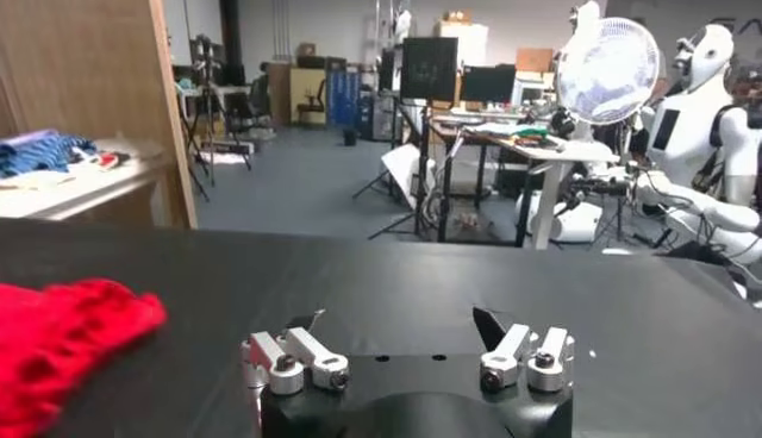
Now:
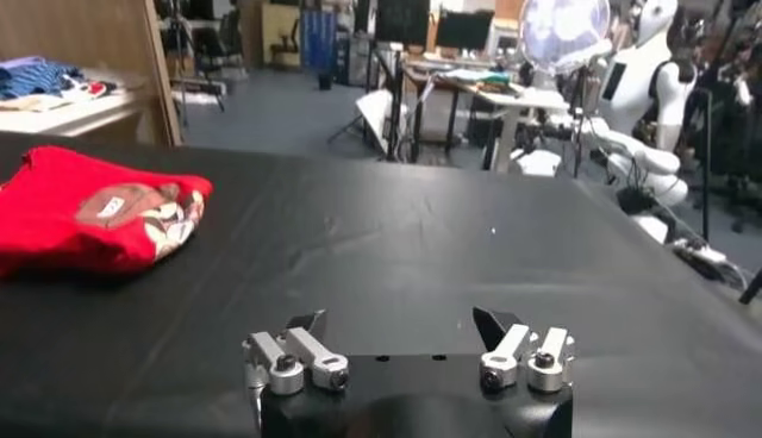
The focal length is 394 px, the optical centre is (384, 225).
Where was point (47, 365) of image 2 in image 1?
out of view
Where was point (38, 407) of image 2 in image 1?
out of view
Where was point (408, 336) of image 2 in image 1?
out of view
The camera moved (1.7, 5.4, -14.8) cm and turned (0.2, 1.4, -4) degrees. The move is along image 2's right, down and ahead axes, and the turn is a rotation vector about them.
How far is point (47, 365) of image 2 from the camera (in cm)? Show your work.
In image 1: out of view, so can't triangulate
Depth ≈ 32.4 cm
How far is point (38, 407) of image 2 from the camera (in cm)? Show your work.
In image 1: out of view, so can't triangulate
Depth ≈ 28.9 cm
